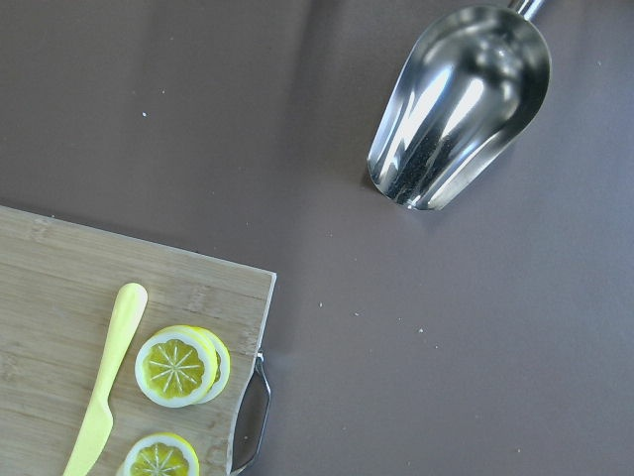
### Estimate, in the real 3D scene, the distance from the point at column 561, row 444 to the point at column 388, row 343. (Unit: inches)
6.2 inches.

### depth from camera for the point at column 422, row 27
(Unit: inches)
14.0 inches.

### What is the distance between the camera and the point at column 390, row 376? (Unit: inches)
14.3 inches.

### Estimate how far from the lens the point at column 370, row 98 is. (Unit: inches)
14.1 inches.

### How far away does the point at column 388, row 343 sit from the point where this was shot? (Unit: inches)
14.2 inches.

### Tell me the distance from the viewpoint to the point at column 273, row 72. (Unit: inches)
14.2 inches.

### Distance from the point at column 273, row 72 to the point at column 422, row 27? (Unit: inches)
4.7 inches.

